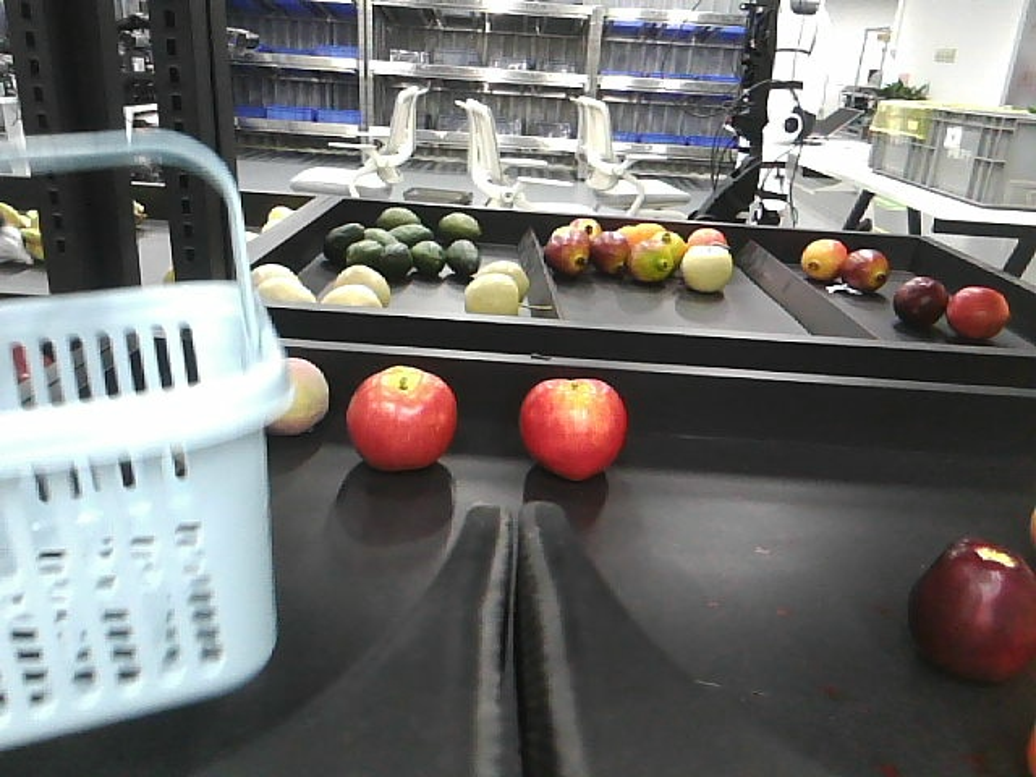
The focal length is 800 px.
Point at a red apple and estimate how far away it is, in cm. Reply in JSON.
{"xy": [573, 421], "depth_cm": 69.8}
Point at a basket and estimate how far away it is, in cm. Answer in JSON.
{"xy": [146, 518], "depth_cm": 34.1}
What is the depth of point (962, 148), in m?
2.09
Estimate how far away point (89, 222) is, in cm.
83.3
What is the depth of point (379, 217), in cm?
153.9
